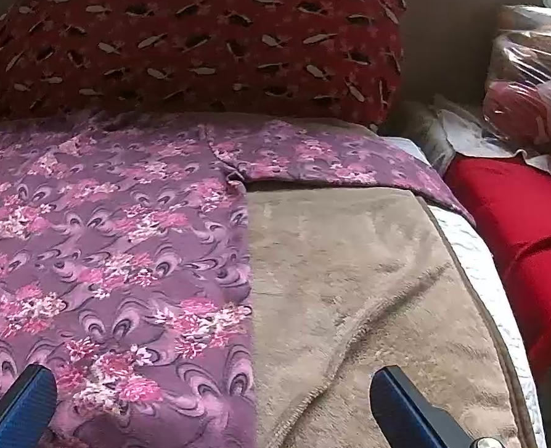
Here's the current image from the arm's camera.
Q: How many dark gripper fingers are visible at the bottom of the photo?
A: Two gripper fingers
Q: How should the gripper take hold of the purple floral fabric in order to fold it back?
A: Pinch its edge gently and lift
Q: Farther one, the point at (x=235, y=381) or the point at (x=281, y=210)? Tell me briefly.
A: The point at (x=281, y=210) is farther.
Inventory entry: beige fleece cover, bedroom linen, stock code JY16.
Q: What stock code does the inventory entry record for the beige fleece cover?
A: JY16
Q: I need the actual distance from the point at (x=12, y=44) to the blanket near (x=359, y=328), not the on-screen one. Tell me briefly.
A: Best guess: 78.4 centimetres.
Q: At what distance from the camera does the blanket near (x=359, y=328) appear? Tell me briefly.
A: It's about 27.4 centimetres away.
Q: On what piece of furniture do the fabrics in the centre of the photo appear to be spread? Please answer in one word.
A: Bed
